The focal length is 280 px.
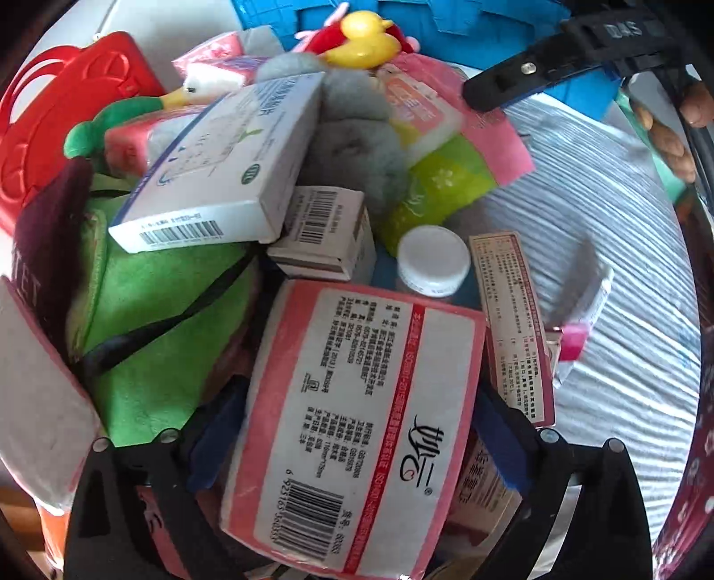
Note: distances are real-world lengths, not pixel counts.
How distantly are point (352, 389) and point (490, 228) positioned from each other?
145 millimetres

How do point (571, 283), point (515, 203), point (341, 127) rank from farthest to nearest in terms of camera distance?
point (515, 203), point (571, 283), point (341, 127)

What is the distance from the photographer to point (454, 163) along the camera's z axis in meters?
0.127

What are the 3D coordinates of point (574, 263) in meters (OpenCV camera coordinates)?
(0.155, -0.027, 0.147)

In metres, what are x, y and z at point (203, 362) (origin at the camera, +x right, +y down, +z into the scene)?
(-0.057, 0.023, 0.090)

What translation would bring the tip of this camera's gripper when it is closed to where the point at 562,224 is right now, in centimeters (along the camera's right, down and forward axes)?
(15.9, -9.3, 2.9)

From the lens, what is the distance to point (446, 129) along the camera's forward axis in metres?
0.124

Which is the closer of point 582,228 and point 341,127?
point 341,127

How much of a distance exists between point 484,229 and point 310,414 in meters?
0.156

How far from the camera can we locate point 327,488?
3.01 inches

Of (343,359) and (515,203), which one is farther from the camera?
(515,203)

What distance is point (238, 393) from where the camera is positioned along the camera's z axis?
0.088 meters

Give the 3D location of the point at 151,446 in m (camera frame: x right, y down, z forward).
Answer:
(-0.056, 0.040, 0.051)

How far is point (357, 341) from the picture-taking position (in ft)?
0.308

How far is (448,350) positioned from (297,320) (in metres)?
0.055

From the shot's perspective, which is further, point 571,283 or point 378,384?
point 571,283

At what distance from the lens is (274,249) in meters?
0.090

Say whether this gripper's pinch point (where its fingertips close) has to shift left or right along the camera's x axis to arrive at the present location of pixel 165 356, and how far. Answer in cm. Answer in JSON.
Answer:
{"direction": "left", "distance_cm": 6.9}

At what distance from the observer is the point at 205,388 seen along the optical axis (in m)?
0.091

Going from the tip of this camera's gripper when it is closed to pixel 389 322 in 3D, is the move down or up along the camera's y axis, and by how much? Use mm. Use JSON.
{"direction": "up", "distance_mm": 27}

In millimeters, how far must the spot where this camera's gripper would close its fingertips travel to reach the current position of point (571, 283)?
154

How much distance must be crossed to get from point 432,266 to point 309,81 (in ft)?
0.373

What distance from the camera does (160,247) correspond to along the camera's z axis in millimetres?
85

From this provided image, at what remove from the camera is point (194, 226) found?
0.249 feet

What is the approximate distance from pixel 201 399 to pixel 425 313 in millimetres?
91

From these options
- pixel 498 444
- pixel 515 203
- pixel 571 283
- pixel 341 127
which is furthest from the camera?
pixel 515 203

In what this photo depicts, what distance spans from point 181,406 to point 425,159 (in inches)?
6.42
